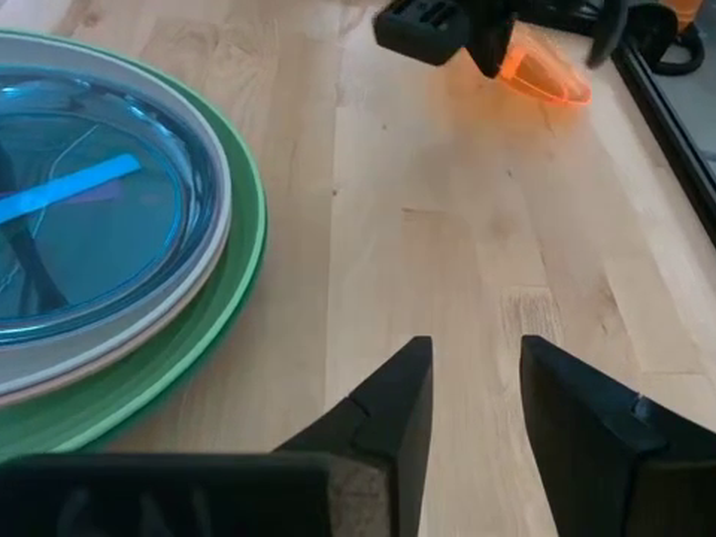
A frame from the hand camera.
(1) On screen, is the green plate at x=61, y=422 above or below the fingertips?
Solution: Below
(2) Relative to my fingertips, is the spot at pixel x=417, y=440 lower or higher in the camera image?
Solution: Lower
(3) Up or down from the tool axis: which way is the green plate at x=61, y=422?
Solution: Down
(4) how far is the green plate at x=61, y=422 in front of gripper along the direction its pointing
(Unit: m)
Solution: About 0.036 metres
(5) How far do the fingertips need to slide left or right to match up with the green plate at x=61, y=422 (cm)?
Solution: 13.3 centimetres left
